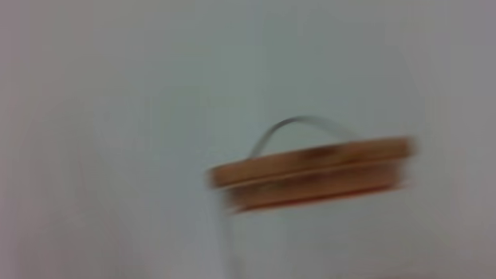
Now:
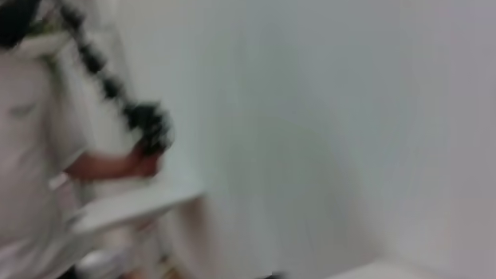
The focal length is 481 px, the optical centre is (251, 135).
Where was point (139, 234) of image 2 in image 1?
out of view
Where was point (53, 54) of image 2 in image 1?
out of view
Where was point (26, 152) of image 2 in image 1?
out of view
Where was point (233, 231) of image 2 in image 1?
out of view
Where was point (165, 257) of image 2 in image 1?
out of view
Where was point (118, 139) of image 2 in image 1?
out of view
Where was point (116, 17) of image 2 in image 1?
out of view
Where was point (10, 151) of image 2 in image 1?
out of view
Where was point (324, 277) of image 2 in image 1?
out of view
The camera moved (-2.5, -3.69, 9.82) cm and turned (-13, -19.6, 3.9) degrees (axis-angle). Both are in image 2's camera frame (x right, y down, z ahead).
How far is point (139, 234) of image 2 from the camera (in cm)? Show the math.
Same point in image 1: out of view, so can't triangulate
Depth ≈ 204.9 cm
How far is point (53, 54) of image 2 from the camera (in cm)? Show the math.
Same point in image 1: out of view, so can't triangulate
Depth ≈ 314.2 cm
